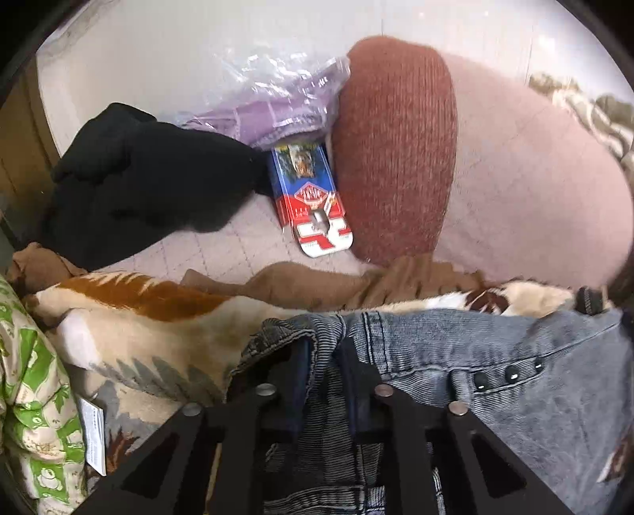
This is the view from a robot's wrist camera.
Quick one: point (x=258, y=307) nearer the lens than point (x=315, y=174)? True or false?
true

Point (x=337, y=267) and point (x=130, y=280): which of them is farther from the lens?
Point (x=337, y=267) lies farther out.

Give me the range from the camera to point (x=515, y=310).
166 mm from the camera.

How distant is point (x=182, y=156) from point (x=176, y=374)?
It comes to 150 mm.

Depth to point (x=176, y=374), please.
Depth: 117 mm.

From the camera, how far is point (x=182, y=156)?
It's 142 mm away.

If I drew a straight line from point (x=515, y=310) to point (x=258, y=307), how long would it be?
That's roughly 217 mm.

